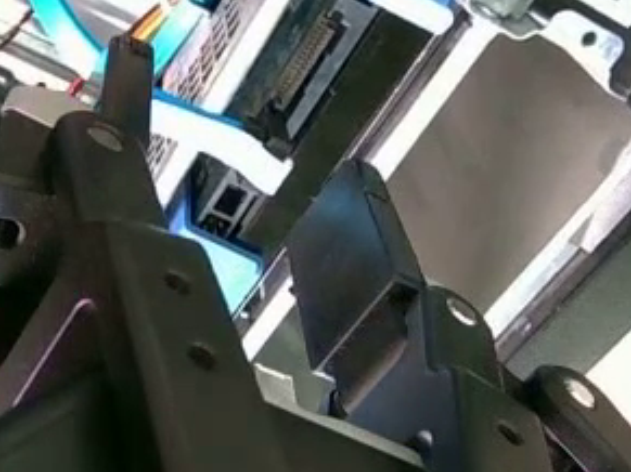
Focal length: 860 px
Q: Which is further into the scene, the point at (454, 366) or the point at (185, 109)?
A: point at (185, 109)
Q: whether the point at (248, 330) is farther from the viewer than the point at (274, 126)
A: yes
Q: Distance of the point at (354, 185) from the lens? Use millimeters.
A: 153
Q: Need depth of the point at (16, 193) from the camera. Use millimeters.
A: 100
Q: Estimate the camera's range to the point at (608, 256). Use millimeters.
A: 194
